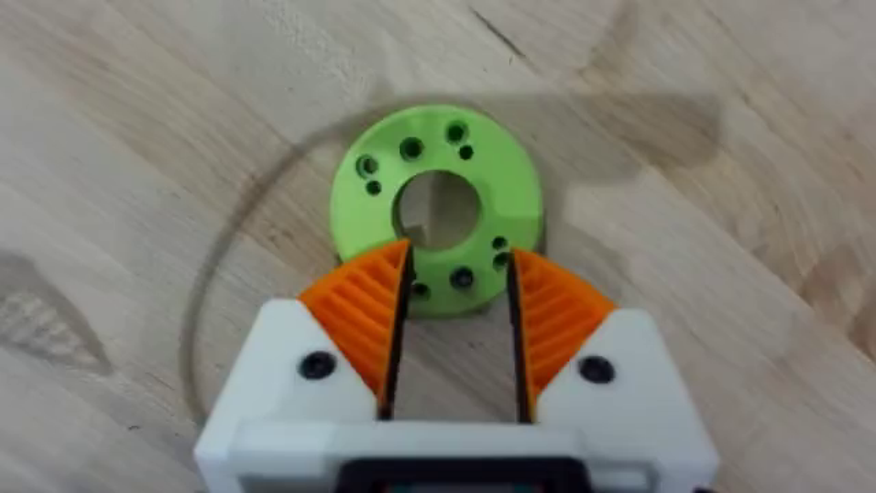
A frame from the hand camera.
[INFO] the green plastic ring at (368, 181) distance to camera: 198 mm
